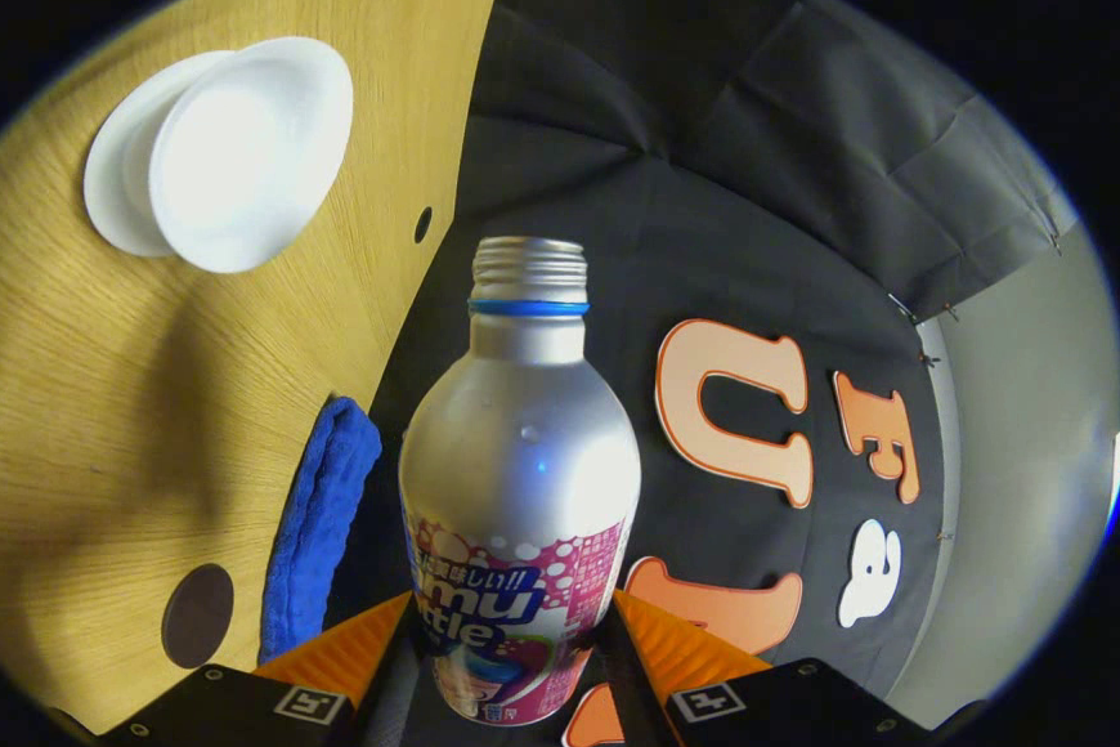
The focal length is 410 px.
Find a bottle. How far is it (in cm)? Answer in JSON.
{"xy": [522, 450], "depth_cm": 8.0}
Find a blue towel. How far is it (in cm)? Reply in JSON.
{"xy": [344, 443], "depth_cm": 31.8}
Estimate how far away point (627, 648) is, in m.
0.092
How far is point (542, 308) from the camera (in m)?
0.082
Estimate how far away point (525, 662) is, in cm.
9.6
